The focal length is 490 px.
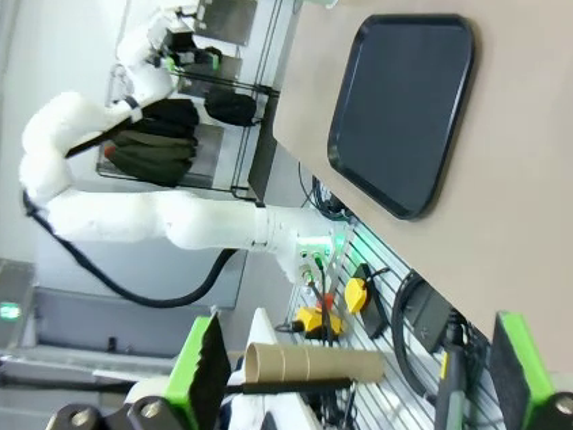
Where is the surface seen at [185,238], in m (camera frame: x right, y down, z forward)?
(-0.211, 0.048, 1.009)

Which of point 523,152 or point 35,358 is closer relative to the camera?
point 523,152

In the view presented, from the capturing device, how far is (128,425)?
0.103 meters

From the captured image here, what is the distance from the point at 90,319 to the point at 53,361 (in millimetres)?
1028

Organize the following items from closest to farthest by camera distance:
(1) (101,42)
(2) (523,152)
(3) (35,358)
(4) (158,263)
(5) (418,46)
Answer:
(2) (523,152), (5) (418,46), (3) (35,358), (1) (101,42), (4) (158,263)

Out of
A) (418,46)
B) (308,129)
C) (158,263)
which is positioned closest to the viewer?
(418,46)

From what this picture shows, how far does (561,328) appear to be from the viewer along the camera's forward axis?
36.2 centimetres

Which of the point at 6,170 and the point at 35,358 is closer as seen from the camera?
the point at 35,358

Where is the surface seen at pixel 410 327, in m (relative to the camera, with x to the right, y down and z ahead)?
(0.206, 0.192, 0.796)

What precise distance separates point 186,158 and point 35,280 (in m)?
1.958

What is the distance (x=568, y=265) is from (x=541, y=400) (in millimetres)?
327

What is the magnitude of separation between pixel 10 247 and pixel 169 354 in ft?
6.590

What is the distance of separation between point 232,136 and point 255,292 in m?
1.486

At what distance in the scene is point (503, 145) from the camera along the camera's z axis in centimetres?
45.6

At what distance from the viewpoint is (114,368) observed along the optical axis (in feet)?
12.904

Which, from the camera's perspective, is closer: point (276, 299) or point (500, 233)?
point (500, 233)

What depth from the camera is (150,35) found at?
1051 millimetres

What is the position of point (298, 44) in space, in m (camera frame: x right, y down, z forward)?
(0.022, -0.411, 1.137)

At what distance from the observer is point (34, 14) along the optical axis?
11.983 feet

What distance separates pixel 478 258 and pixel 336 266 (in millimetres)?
624

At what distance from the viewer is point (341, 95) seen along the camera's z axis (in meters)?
0.827

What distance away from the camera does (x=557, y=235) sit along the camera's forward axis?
1.245 ft

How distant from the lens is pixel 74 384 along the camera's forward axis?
67.3 cm
